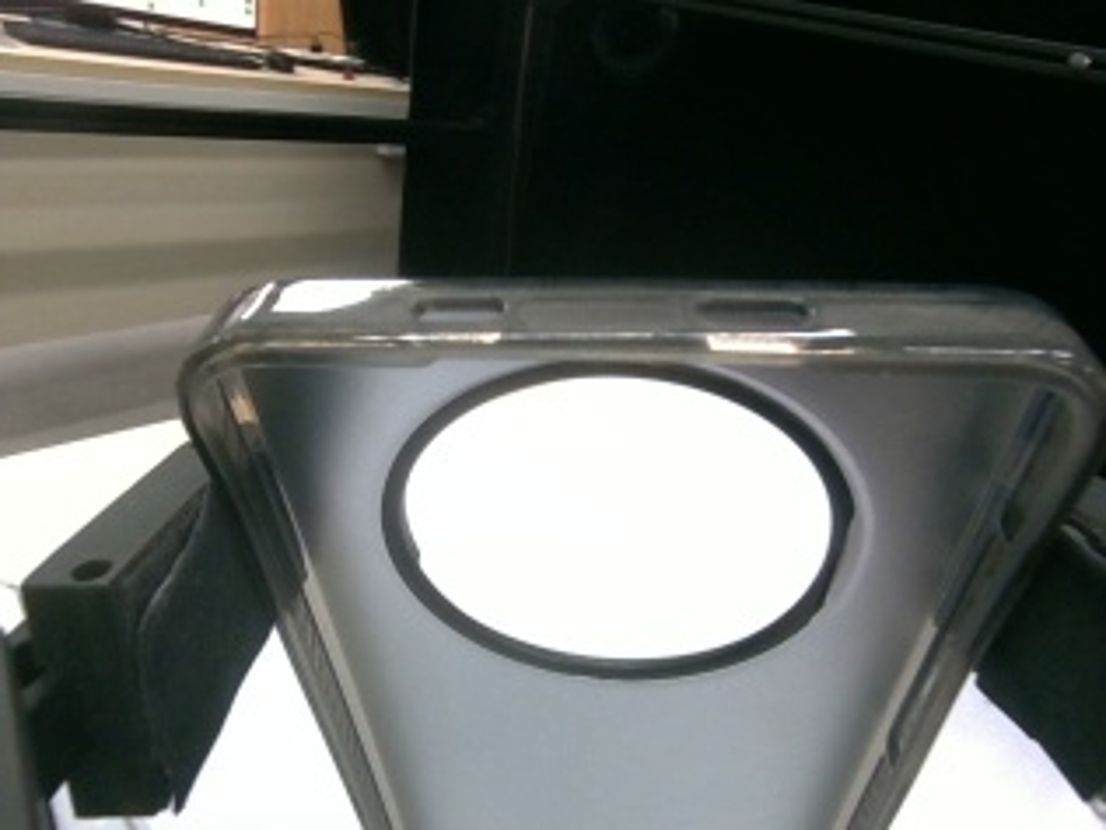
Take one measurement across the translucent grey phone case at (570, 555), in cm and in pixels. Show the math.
True size ≈ 7.5 cm
Opposite edges: (257, 555), (1030, 555)
Size in pixels = 1030 - 257 = 773 px
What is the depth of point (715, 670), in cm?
8.6
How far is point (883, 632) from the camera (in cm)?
8.0
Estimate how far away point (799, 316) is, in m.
0.064
